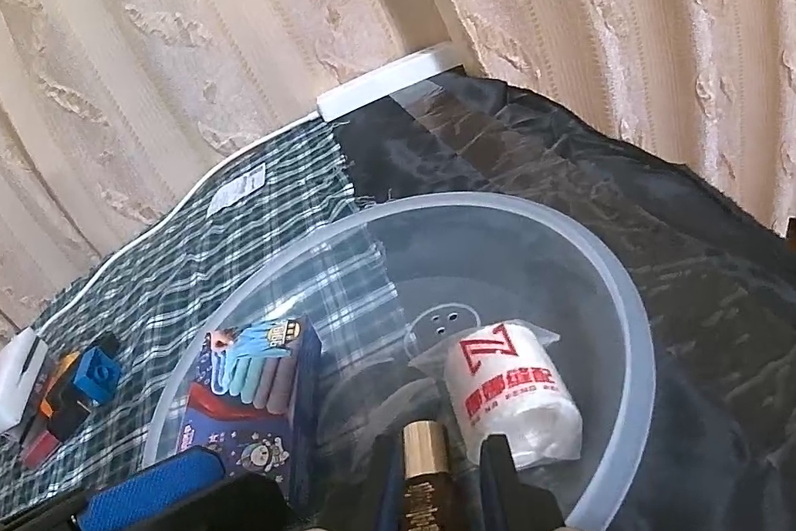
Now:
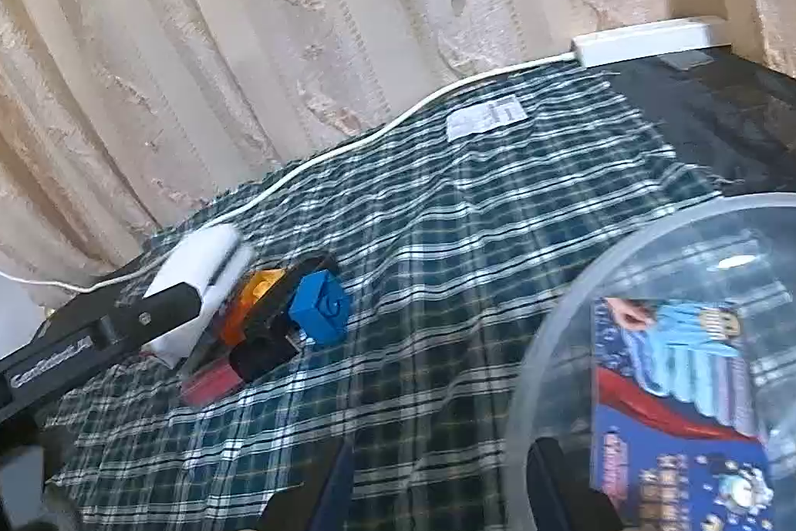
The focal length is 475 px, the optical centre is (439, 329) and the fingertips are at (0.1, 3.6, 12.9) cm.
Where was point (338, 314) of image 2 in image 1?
[110, 379]
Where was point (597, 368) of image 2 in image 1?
[192, 383]
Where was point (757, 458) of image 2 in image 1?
[281, 429]
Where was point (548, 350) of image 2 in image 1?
[180, 377]
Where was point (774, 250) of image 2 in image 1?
[389, 255]
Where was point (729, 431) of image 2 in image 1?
[261, 412]
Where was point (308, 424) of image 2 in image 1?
[89, 462]
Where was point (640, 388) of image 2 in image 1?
[211, 392]
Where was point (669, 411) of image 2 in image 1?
[224, 404]
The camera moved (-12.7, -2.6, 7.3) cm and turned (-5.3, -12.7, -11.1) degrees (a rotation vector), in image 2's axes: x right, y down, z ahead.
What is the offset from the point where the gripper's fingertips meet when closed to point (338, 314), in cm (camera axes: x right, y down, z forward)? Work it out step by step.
Match in image 1: (110, 379)
Lens distortion: too large to triangulate
Estimated depth: about 28.8 cm
Right of the camera = (x - centre x) * depth / focal length = (338 - 439) * 28.8 / 475 = -6.1 cm
Down from the camera = (y - centre y) * depth / focal length = (314 - 329) * 28.8 / 475 = -0.9 cm
From the fingertips = (right, down, depth) - fingertips = (-6.1, -0.9, 28.8) - (0.1, 3.6, 12.9) = (-6.2, -4.5, 15.9) cm
If I closed now, would that point be between the fingertips? no
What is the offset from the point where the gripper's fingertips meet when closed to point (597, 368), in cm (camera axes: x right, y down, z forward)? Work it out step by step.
Match in image 1: (192, 383)
Lens distortion: too large to triangulate
Estimated depth: about 15.6 cm
Right of the camera: about 5.4 cm
Down from the camera: about 1.3 cm
From the fingertips = (right, down, depth) - fingertips = (5.4, 1.3, 15.6) - (0.1, 3.6, 12.9) = (5.3, -2.3, 2.7) cm
If I closed now, would that point be between the fingertips? no
